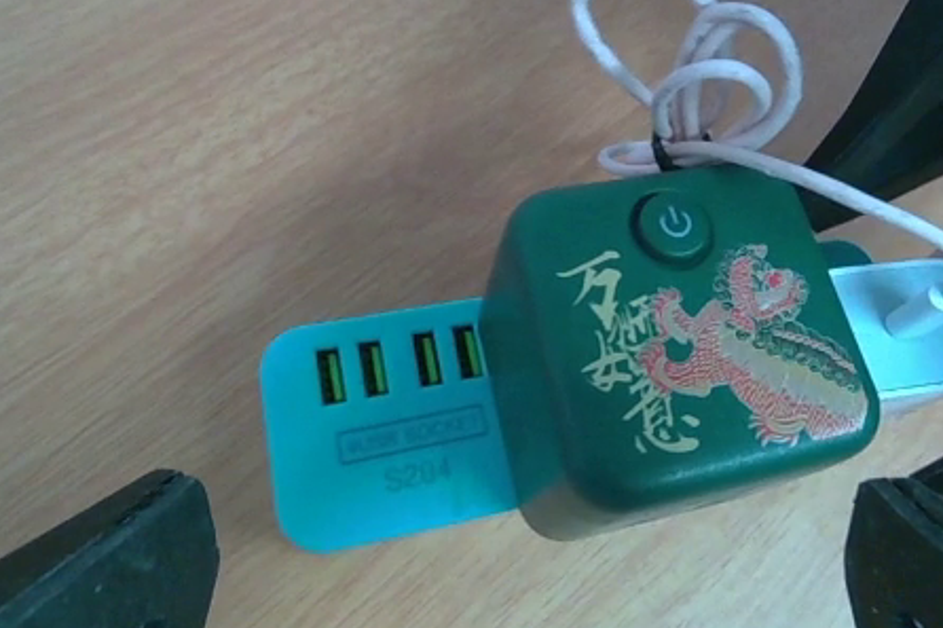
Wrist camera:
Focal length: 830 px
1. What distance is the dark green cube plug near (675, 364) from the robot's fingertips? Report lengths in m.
0.047
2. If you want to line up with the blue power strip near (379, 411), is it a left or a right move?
left
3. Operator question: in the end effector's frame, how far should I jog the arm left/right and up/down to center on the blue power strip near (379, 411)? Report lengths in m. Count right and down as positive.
(-0.034, 0.044)
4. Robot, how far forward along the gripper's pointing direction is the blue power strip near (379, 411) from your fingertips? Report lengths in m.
0.074
